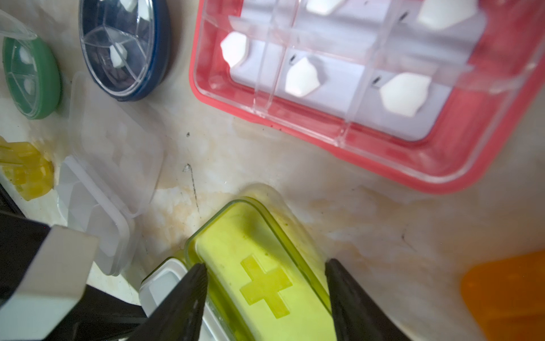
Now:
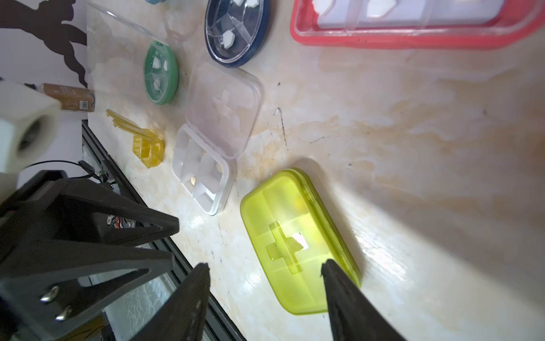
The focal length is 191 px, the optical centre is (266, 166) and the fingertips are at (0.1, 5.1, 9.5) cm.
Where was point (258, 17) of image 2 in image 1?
[149, 42]
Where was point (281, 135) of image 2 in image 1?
[192, 198]
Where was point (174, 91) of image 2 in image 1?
[57, 102]
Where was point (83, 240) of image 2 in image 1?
out of view
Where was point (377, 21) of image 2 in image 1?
[297, 98]
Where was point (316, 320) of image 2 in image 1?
out of view
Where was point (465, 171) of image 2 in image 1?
[379, 292]
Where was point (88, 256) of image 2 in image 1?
out of view
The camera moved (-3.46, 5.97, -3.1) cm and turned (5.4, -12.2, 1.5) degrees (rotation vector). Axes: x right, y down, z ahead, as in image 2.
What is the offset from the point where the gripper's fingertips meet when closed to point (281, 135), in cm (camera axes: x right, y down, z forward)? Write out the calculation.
Match in image 1: (192, 198)
Lens distortion: small
Without the rotation = (192, 198) rotated by (-5.4, 12.2, -1.5) degrees = (236, 216)
Parallax in y = 216 − 135 = 81 px
Pixels from centre = 216 − 166 = 50 px
Depth = (focal length × move down − pixels from centre × move ahead) / parallax = (191 × 5.97 − 50 × (-3.1)) / 81 = (1140.27 − (-155)) / 81 = 1295.27 / 81 = 16.0 cm
Right of the camera ≈ 1.2 cm
Down from the camera ≈ -2.4 cm
From the fingertips = (right, down, depth) − fingertips = (1.2, -2.4, 16.0) − (0.1, 5.1, 9.5) = (1.1, -7.5, 6.5) cm
Between the fingers? no
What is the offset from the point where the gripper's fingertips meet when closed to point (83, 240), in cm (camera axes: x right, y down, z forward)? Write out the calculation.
Match in image 1: out of view, so can't triangulate
Depth by eye ≈ 15.4 cm
Right of the camera ≈ -14.8 cm
Down from the camera ≈ 5.6 cm
From the fingertips = (right, down, depth) − fingertips = (-14.8, 5.6, 15.4) − (0.1, 5.1, 9.5) = (-14.9, 0.5, 5.9) cm
Between the fingers? no
